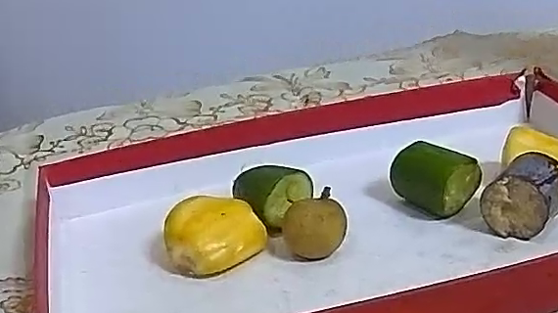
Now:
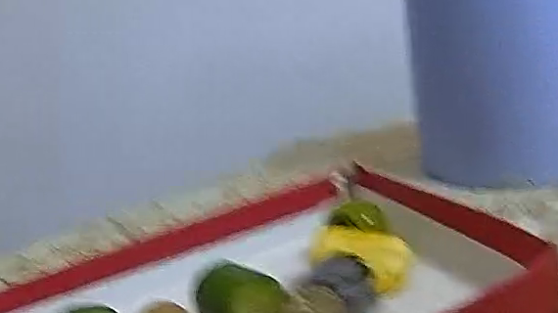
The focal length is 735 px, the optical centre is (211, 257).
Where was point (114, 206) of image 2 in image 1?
[244, 59]
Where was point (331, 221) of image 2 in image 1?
[521, 121]
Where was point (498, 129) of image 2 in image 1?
out of view
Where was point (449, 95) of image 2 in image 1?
out of view
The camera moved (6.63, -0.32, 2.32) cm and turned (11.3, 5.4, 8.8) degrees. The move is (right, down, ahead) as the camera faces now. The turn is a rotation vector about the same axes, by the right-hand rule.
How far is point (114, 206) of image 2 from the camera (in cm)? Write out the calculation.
Match in image 1: (244, 59)
Lens distortion: small
With the camera's turn undone = (244, 59) rotated by (-11.3, -5.4, -8.8) degrees = (156, 210)
Disparity in x = 156 − 114 = 42 px
Pixels from centre = 156 − 211 = -55 px
Depth = (focal length × move right − pixels from centre × move ahead) / disparity = (735 × 6.63 − (-55) × 2.32) / 42 = (4873.05 − (-127.6)) / 42 = 5000.65 / 42 = 119.1 cm
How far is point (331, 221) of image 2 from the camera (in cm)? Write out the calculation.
Match in image 1: (521, 121)
Lens distortion: too large to triangulate
Depth ≈ 38.9 cm
